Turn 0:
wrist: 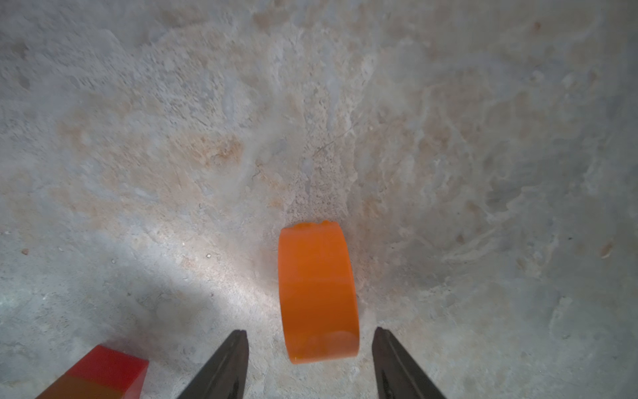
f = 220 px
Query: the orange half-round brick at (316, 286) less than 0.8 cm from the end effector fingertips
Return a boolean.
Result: false
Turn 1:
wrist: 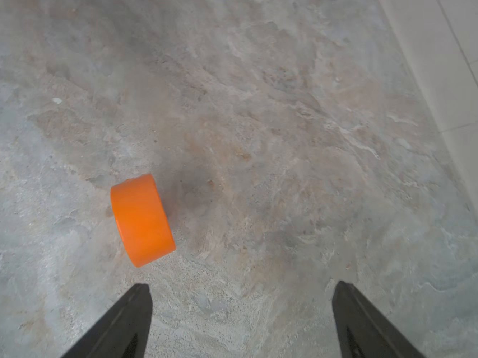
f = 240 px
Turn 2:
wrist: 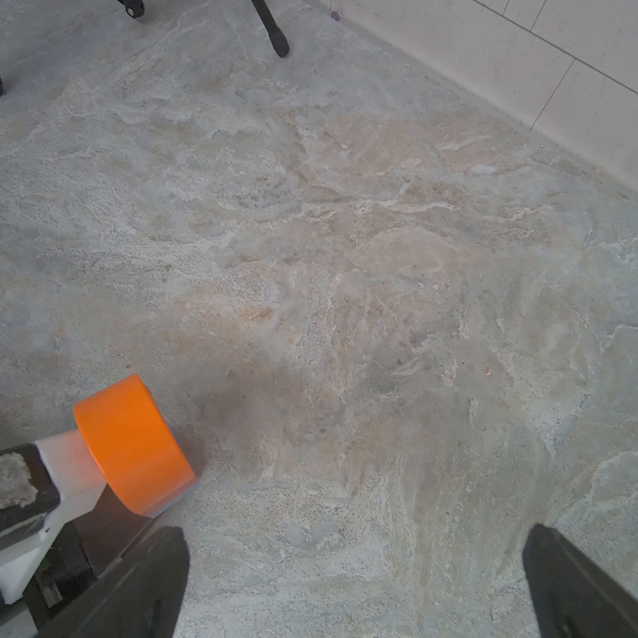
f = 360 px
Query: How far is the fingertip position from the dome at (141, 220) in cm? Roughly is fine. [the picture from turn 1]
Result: The gap between the jaw tips and the dome at (141, 220) is about 12 cm.
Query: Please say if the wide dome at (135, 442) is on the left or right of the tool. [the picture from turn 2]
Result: The wide dome at (135, 442) lies to the gripper's left.
